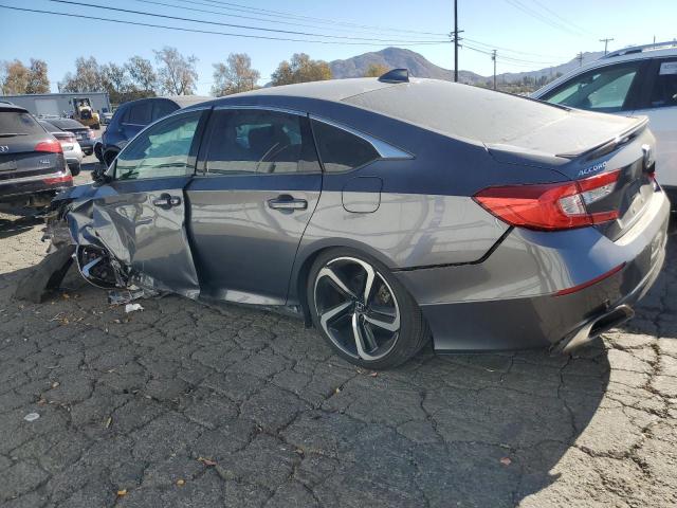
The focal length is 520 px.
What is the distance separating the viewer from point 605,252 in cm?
234

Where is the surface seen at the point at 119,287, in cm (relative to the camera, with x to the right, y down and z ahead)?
(-204, 31, 483)

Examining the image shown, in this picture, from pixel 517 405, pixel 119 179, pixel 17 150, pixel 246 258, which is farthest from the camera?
pixel 17 150

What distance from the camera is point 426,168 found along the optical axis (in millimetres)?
2533

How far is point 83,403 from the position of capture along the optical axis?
301 centimetres

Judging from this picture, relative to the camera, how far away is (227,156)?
3461mm

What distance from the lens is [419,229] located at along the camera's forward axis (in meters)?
2.53

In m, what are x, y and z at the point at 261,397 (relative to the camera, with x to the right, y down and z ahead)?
(-0.43, 0.81, 2.92)

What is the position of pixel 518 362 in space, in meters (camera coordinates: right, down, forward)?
(1.06, 0.64, 3.05)

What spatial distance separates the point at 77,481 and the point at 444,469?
5.44ft

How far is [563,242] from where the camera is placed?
2266 millimetres

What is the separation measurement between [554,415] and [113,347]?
9.51 ft

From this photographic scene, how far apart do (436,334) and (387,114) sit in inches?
47.3

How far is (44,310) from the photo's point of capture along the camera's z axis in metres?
4.52

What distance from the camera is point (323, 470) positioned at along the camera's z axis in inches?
90.8

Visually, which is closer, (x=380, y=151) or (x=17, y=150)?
(x=380, y=151)

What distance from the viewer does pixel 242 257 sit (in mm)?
3375

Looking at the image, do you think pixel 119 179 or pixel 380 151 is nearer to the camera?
pixel 380 151

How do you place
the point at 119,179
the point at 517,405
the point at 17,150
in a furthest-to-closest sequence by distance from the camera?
the point at 17,150
the point at 119,179
the point at 517,405

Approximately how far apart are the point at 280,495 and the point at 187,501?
1.30ft

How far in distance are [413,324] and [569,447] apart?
91 centimetres

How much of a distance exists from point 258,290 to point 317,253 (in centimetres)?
61

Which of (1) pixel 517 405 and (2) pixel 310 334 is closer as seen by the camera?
(1) pixel 517 405
